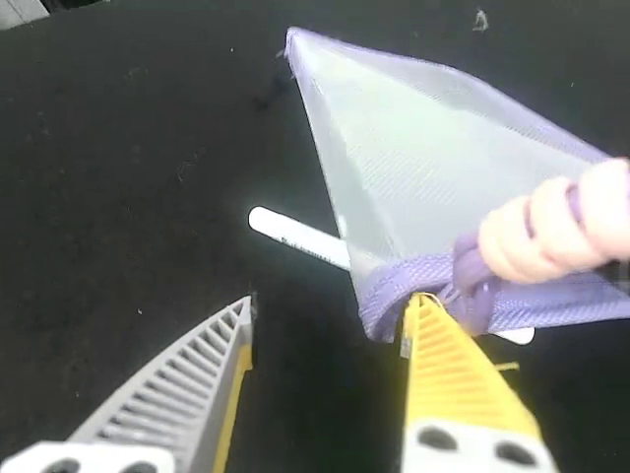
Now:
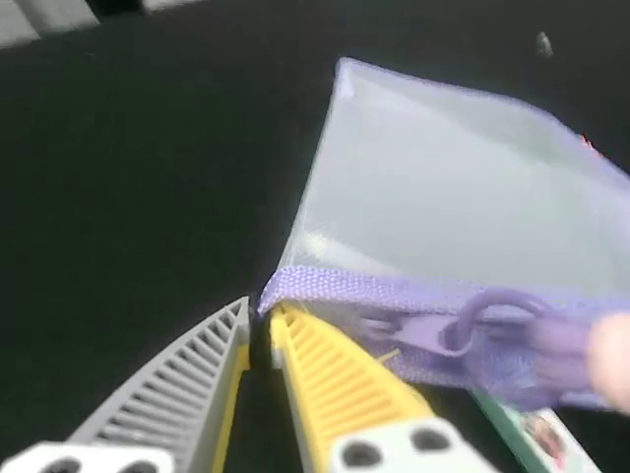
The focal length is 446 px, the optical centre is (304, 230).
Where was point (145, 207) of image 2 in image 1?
[86, 202]
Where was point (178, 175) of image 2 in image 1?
[118, 169]
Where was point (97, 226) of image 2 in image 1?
[41, 224]
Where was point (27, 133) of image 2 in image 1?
out of view
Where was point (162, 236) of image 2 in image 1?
[106, 228]
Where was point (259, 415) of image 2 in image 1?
hidden
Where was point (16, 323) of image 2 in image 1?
out of view
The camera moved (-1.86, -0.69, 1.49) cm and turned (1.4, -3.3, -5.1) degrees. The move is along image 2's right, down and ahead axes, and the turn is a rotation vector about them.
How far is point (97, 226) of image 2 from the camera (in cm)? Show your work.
In image 1: (41, 224)
Lens distortion: small
Without the rotation = (41, 224) rotated by (-1.4, 3.3, 5.1) degrees = (76, 213)
Disparity in x = 76 − 97 = -21 px
Pixels from centre = 76 − 304 = -228 px
Depth = (focal length × move right − pixels from centre × move ahead) / disparity = (446 × (-1.86) − (-228) × 1.49) / (-21) = (-829.56 − (-339.72)) / (-21) = -489.84 / (-21) = 23.3 cm
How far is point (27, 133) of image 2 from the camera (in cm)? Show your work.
In image 1: out of view, so can't triangulate
Estimated depth ≈ 27.4 cm
